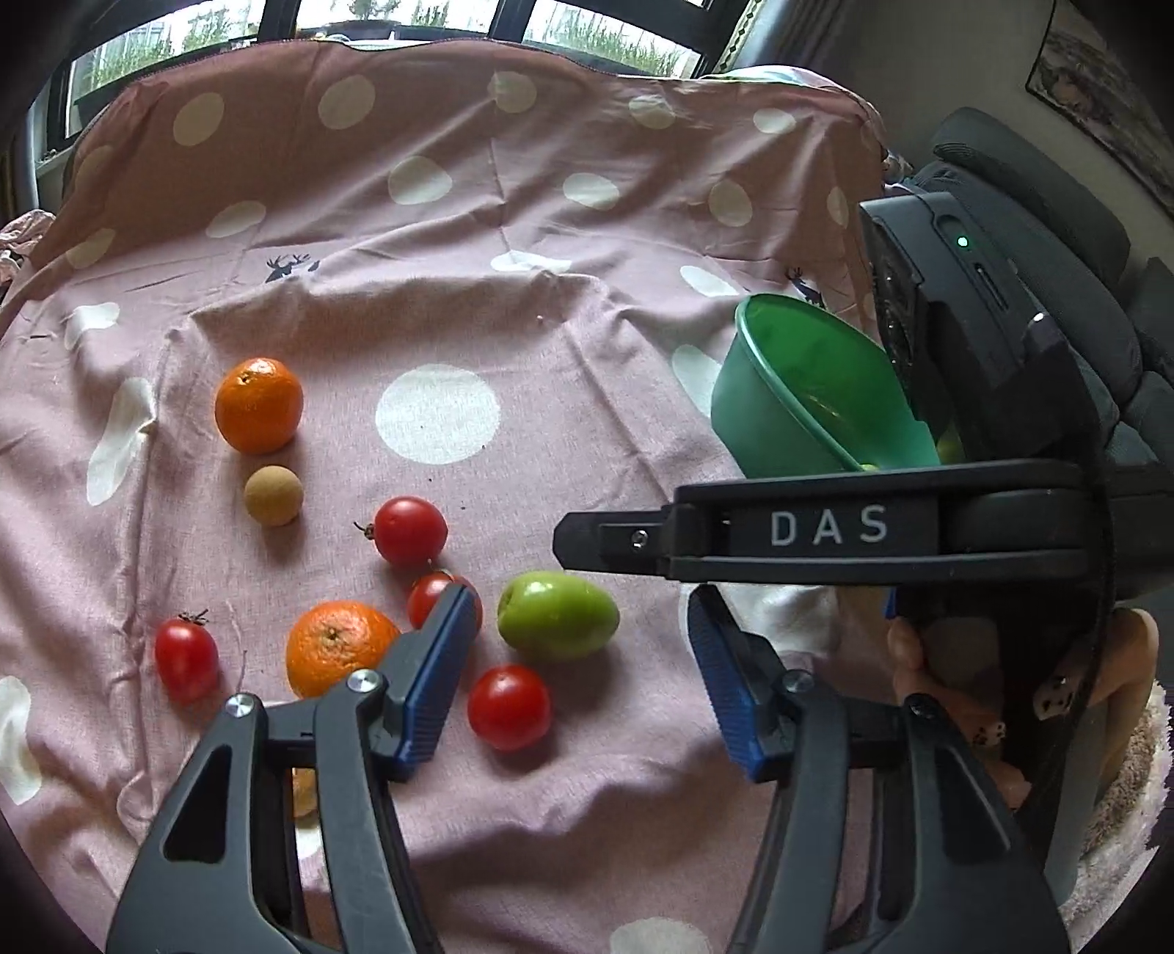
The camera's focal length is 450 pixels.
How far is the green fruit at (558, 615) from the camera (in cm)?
16.0
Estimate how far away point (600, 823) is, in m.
0.11
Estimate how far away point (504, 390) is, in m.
0.25
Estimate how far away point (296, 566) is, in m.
0.16
